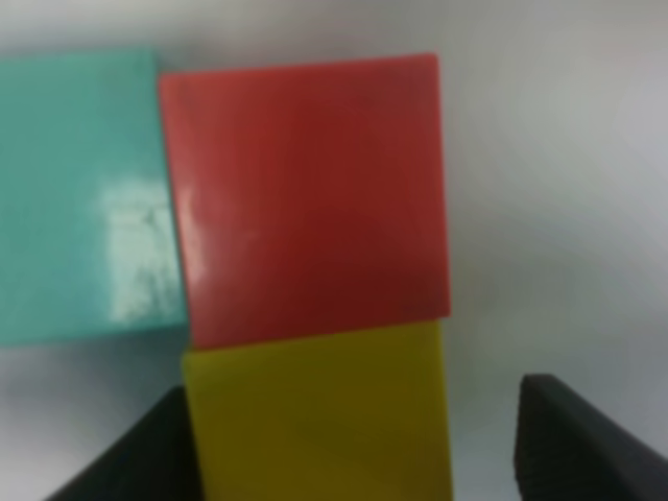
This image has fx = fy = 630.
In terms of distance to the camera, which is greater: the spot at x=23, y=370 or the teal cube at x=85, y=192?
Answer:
The spot at x=23, y=370 is farther.
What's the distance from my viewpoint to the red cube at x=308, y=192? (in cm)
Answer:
That's 9.6 cm.
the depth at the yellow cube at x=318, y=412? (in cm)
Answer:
9.9 cm, roughly.
